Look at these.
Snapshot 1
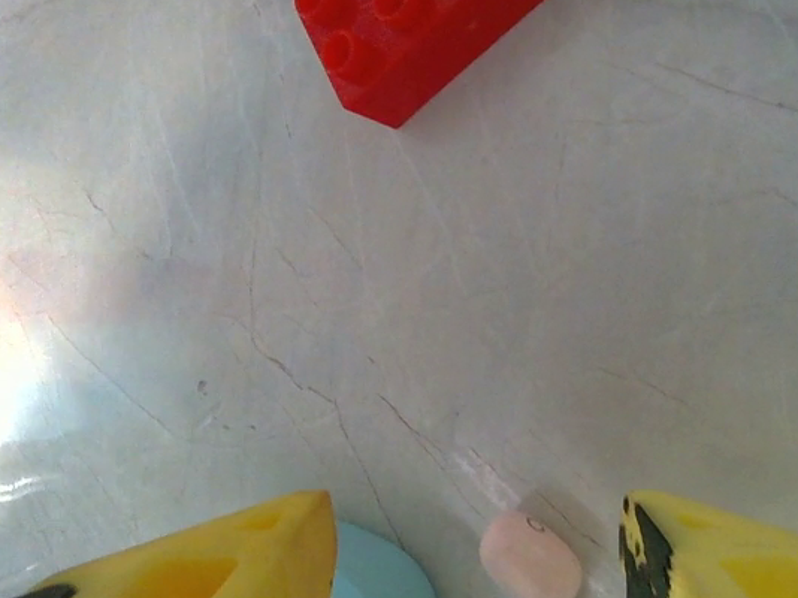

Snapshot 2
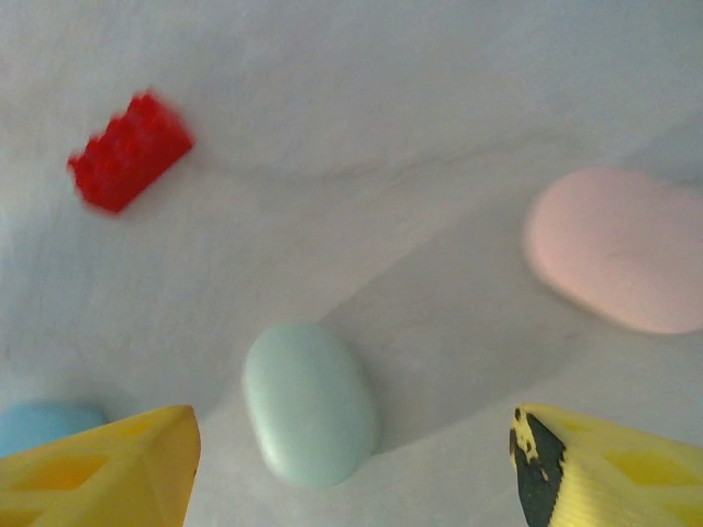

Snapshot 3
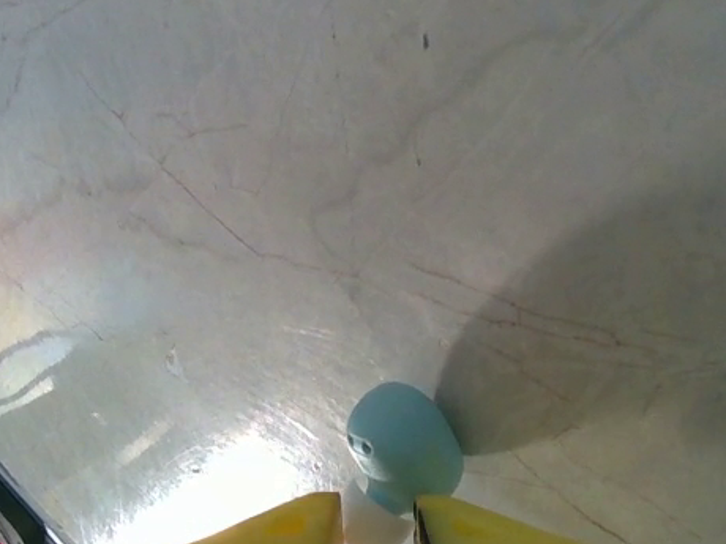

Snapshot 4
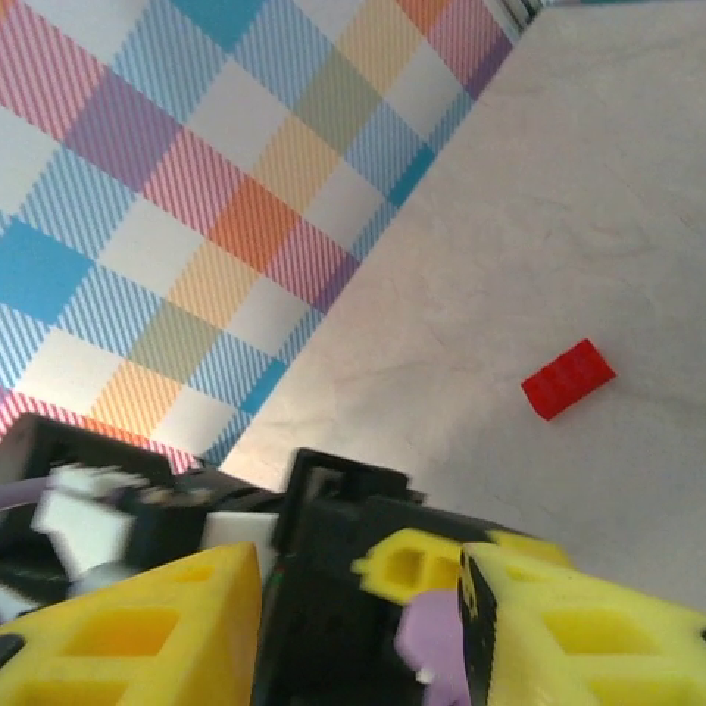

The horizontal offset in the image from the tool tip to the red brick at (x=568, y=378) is 6.5 in to the right.
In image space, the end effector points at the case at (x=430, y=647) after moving down.
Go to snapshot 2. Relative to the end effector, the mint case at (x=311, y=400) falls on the left.
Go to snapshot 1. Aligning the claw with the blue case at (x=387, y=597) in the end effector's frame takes 0.7 in to the left and 1.6 in down.
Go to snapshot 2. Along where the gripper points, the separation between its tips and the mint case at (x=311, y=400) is 1.9 in.
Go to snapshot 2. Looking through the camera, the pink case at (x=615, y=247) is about 4.9 in away.
